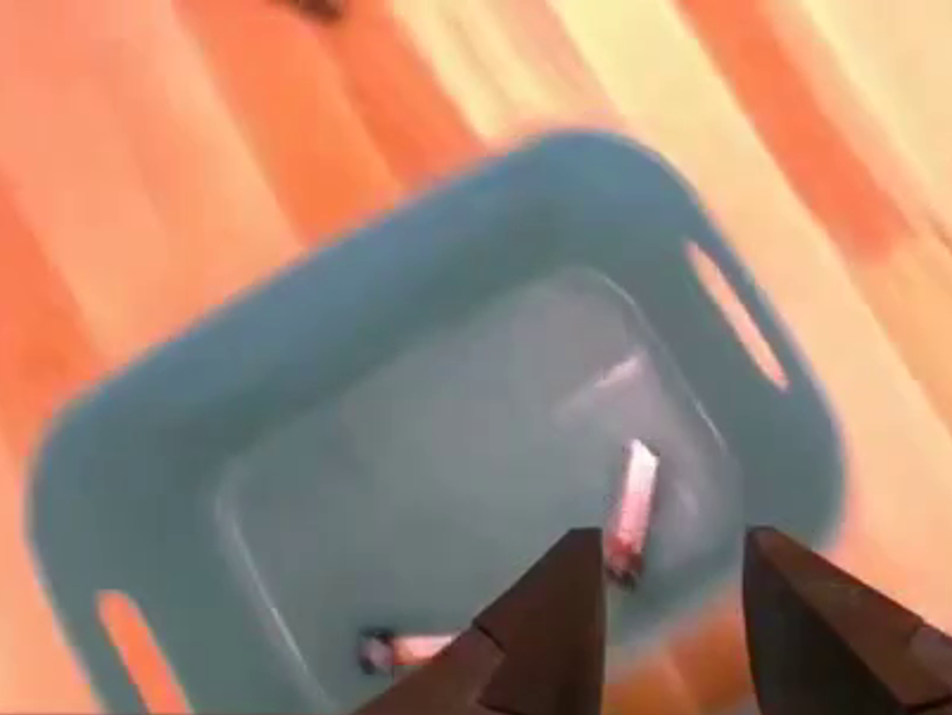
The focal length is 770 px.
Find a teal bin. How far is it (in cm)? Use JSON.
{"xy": [316, 476], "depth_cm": 28.0}
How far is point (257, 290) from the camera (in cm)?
21.3
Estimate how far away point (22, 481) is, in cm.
28.5
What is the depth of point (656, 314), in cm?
28.2
